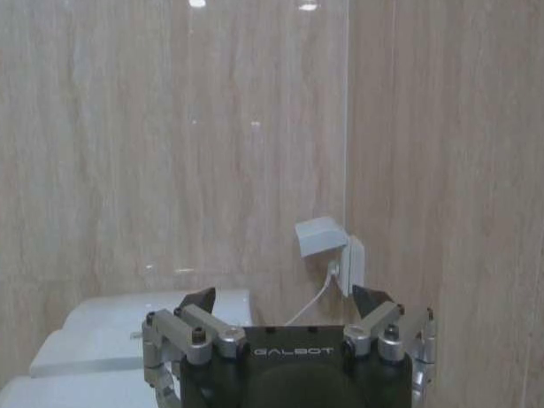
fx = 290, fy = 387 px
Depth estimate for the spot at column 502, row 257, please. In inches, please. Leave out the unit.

12.3

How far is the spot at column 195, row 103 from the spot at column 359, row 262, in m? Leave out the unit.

0.513

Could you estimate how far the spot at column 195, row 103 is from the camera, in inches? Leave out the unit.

29.7

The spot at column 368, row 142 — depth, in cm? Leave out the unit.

66.7

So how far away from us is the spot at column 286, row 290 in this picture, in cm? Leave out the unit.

82.4

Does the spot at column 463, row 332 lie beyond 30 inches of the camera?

No.

